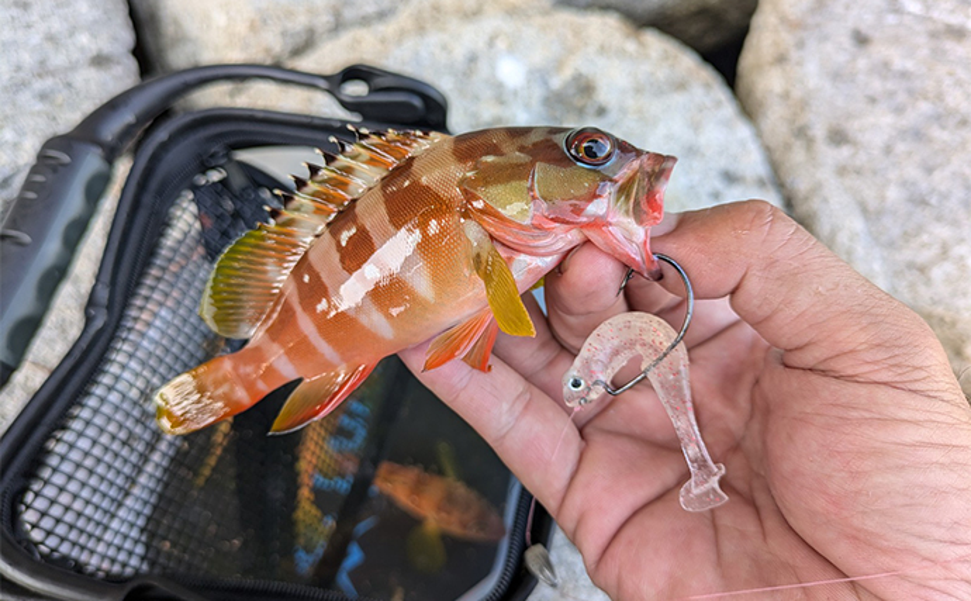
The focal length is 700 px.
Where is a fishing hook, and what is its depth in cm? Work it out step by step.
Location: (673, 342)
Endpoints: (615, 396), (683, 269)
Size in pixels = sqrt((683 - 615)^2 + (396 - 269)^2) = 144 px
Physical size ≈ 3.3 cm
Depth = focal length * physical size / size in pixels = 700 * 3.3 / 144 = 16.0 cm
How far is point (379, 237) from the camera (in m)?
0.170
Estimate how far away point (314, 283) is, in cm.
17.8
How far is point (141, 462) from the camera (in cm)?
19.9
